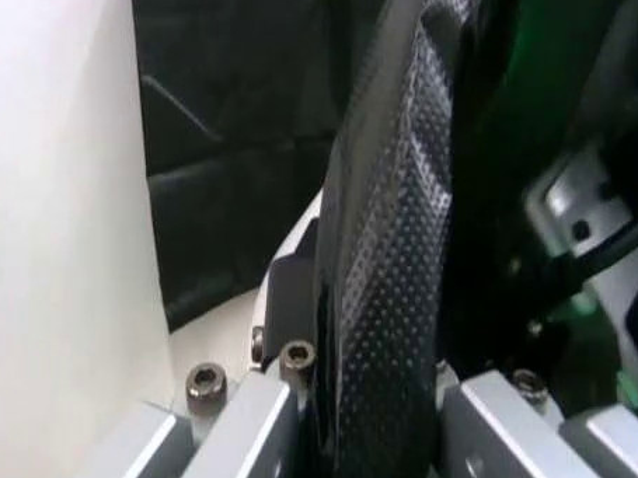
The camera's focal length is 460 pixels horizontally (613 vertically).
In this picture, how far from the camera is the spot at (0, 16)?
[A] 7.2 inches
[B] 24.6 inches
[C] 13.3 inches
C
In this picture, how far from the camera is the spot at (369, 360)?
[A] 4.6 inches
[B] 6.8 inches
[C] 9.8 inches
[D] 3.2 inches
D
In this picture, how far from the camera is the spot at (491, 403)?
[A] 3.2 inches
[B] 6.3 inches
A
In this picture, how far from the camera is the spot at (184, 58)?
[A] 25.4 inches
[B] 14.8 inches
B
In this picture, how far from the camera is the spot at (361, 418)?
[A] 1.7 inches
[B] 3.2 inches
B
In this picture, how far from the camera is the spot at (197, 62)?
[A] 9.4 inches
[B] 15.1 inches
B
